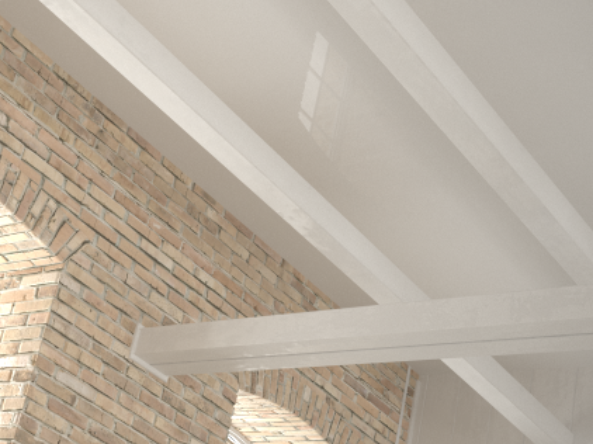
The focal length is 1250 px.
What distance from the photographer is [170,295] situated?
7719 mm

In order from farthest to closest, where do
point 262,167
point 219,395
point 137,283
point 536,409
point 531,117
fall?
point 536,409
point 219,395
point 137,283
point 531,117
point 262,167

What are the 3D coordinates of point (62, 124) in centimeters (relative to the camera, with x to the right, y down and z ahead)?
(-132, -57, 711)

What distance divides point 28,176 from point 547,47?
270 cm

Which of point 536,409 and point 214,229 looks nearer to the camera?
point 214,229

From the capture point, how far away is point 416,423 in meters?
9.95

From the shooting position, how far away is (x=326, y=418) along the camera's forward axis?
8.99 meters

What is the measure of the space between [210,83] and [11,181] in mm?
1233

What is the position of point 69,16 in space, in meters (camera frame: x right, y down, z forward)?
(-0.99, -0.91, 5.54)

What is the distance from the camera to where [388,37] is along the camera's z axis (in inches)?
211

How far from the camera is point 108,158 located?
24.3ft

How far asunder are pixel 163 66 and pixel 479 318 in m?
1.91

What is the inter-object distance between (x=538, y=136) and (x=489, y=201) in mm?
744

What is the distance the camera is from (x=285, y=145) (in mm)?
7510

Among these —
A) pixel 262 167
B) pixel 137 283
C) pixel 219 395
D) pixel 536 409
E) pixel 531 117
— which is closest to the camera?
pixel 262 167

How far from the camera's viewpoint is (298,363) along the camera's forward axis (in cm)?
699

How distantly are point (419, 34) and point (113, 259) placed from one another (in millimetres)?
2604

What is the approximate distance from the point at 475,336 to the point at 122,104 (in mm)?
2495

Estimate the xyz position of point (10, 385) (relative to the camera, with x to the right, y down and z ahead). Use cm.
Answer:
(-154, 89, 668)

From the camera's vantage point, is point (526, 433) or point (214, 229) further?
point (526, 433)

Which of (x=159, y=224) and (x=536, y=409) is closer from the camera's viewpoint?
(x=159, y=224)

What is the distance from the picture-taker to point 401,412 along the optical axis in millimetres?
9846

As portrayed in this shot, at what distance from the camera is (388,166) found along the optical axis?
7.54m
